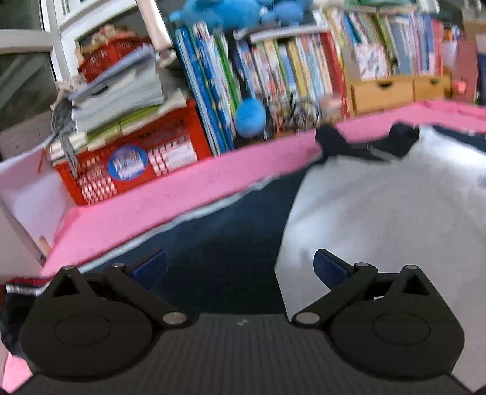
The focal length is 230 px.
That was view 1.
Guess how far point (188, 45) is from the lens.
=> 36.5 centimetres.
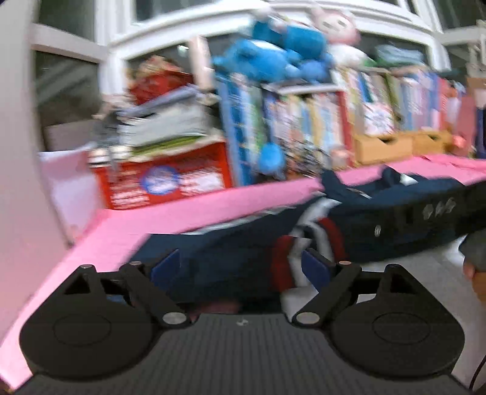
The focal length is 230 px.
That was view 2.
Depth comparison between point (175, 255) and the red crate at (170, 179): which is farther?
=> The red crate at (170, 179).
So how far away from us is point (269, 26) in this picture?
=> 46.5 centimetres.
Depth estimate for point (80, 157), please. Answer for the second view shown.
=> 45.5 centimetres.
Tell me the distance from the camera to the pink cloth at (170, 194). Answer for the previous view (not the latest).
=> 37.9 centimetres.
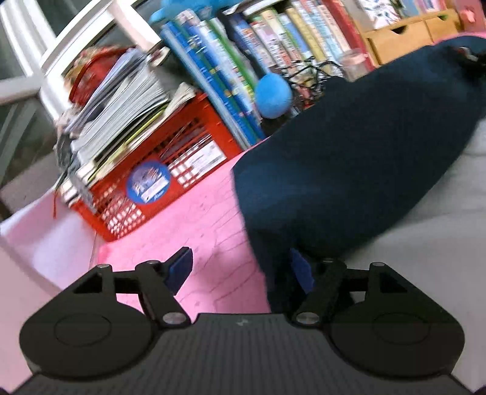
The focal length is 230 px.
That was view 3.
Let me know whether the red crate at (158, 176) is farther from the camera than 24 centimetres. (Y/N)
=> Y.
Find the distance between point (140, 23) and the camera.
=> 28.5 centimetres.
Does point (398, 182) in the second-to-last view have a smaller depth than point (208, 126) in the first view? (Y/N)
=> Y.
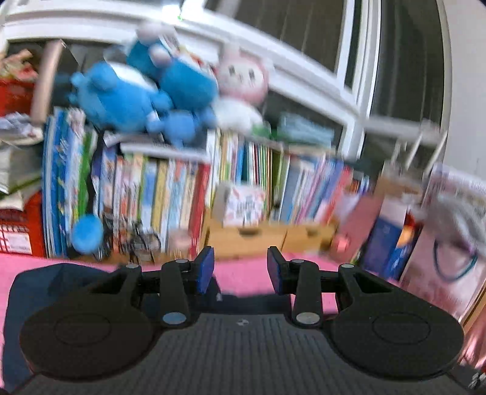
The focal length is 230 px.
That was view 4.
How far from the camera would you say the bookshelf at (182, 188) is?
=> 48.1 centimetres.
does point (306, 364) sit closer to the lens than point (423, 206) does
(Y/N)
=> Y.
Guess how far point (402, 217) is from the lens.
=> 50.2 centimetres.
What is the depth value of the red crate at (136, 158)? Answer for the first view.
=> 43.7 centimetres.
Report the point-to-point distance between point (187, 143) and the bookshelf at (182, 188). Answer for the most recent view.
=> 9.8 centimetres.
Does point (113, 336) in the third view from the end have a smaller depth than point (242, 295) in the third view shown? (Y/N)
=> Y.
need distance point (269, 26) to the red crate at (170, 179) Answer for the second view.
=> 47.7 centimetres.
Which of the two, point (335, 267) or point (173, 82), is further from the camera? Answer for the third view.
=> Point (173, 82).
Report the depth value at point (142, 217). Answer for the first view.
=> 33.8 centimetres.
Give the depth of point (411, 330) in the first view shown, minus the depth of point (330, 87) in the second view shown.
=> -49.4 centimetres.
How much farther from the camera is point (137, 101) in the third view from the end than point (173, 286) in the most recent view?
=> 46.1 centimetres.
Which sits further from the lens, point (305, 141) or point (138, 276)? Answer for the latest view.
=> Point (305, 141).
